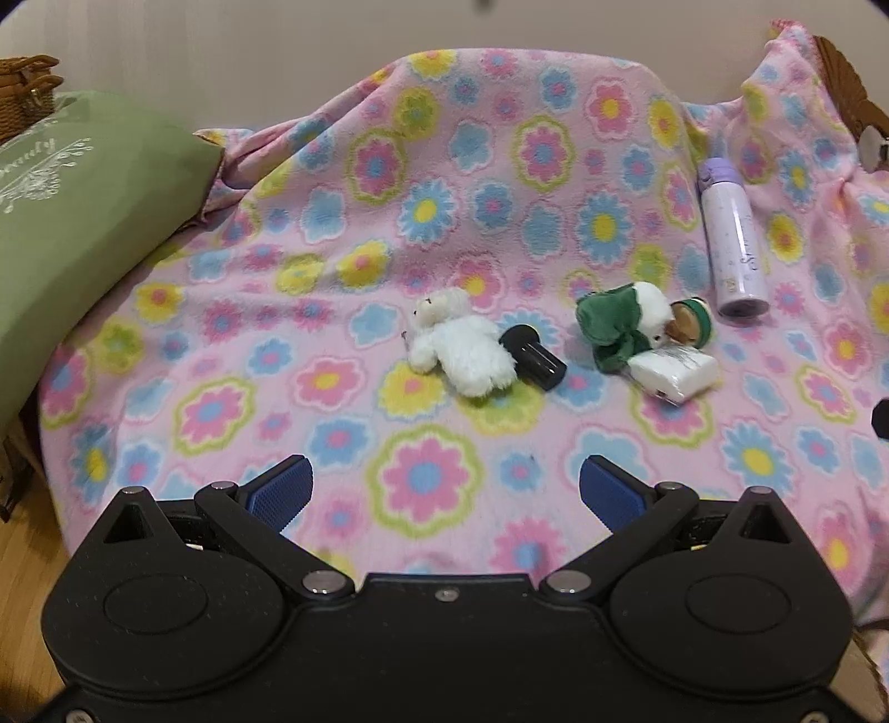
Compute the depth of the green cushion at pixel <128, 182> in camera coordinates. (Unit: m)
0.285 m.
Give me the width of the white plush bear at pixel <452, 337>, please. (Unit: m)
0.073 m.
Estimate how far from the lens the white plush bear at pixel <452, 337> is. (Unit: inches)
12.1 in.
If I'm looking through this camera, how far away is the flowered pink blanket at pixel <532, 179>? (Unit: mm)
388 mm.
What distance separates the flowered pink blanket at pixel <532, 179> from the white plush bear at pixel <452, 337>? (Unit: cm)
20.5 cm.
